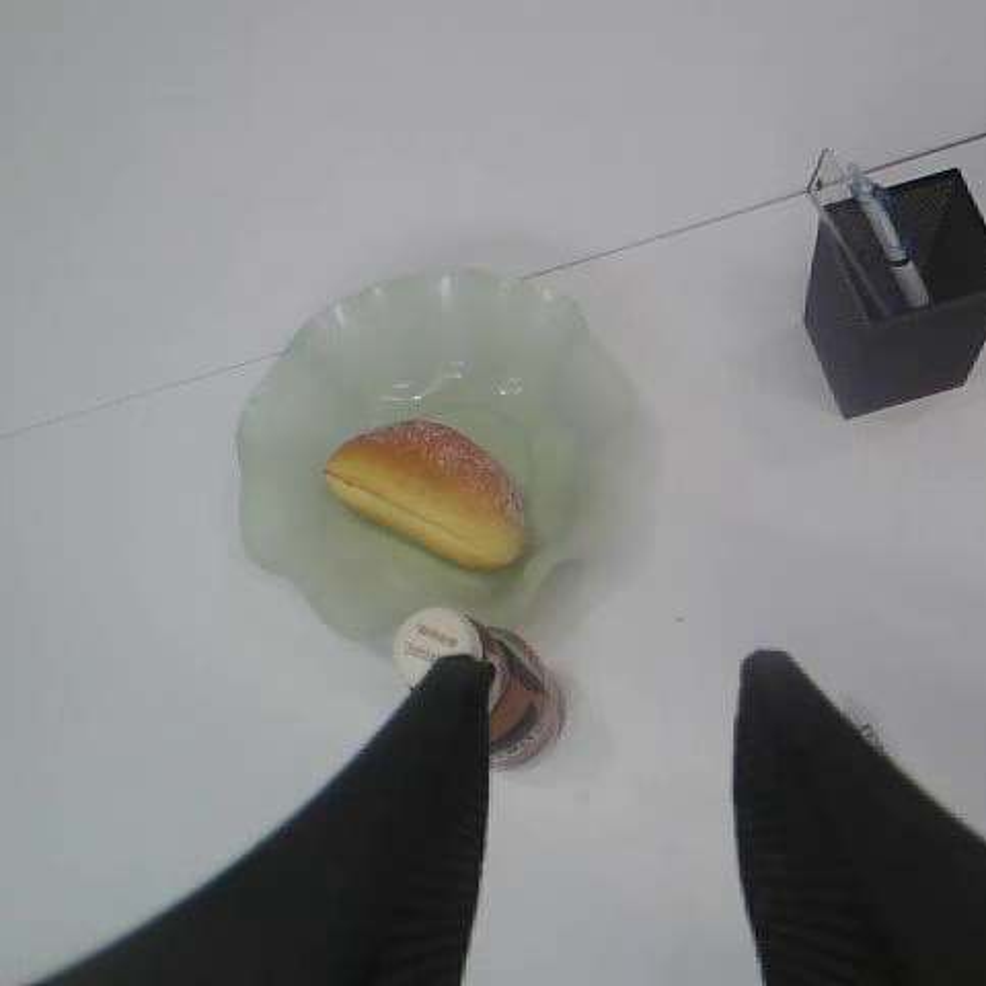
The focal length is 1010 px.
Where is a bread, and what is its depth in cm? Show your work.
Location: (418, 477)
Endpoints: (350, 441), (523, 532)
Size in the image = √((523 - 350)² + (532 - 441)²) = 195 px
Actual size ≈ 10.4 cm
Depth = focal length · actual size / size in the image = 1010 · 10.4 / 195 = 53.9 cm
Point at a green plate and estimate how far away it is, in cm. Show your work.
Location: (491, 358)
Endpoints: (242, 472), (628, 437)
Size in the image = √((628 - 242)² + (472 - 437)²) = 388 px
Actual size ≈ 21.4 cm
Depth = focal length · actual size / size in the image = 1010 · 21.4 / 388 = 55.7 cm
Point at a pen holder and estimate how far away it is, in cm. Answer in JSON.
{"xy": [884, 358], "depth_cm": 51.3}
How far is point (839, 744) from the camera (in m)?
0.095
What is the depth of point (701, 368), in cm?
59.9
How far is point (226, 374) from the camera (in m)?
0.635
